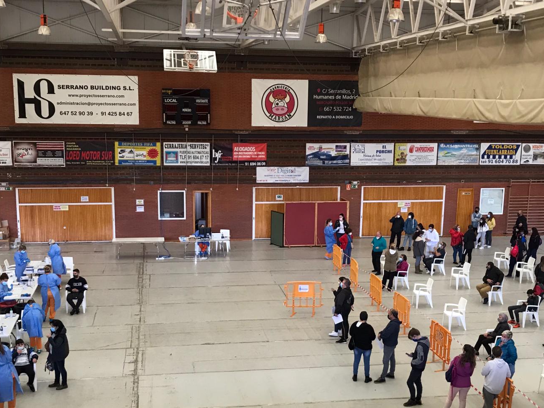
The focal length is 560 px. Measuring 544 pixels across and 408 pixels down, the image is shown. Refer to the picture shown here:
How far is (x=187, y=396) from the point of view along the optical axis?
1033 centimetres

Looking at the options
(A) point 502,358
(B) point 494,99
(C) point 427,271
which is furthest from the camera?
(C) point 427,271

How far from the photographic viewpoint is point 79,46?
2053cm

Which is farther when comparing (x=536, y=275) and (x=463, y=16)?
(x=463, y=16)

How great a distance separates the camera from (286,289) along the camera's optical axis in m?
15.7

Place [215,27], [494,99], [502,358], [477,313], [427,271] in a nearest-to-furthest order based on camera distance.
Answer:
[502,358]
[494,99]
[477,313]
[427,271]
[215,27]

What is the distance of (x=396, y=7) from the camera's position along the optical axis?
1125cm

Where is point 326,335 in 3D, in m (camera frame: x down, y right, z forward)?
(3.10, 1.29, 13.20)

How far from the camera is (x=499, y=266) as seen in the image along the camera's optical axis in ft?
63.2

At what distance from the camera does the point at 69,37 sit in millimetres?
20546

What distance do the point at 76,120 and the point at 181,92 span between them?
403 centimetres

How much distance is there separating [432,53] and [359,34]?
7203 mm

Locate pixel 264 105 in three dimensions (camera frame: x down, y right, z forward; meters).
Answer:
(-3.88, -0.31, 21.91)

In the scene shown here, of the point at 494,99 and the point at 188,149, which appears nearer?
the point at 494,99

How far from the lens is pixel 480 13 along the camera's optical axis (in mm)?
21002

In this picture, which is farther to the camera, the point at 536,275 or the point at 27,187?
the point at 27,187

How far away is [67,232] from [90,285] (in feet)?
19.0

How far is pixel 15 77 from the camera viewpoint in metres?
20.4

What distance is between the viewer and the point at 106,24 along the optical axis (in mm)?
20643

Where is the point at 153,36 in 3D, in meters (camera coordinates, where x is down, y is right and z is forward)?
(-6.26, -4.44, 20.87)

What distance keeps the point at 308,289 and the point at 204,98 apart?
9.89 meters

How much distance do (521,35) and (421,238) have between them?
812cm

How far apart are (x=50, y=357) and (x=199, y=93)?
43.4 feet
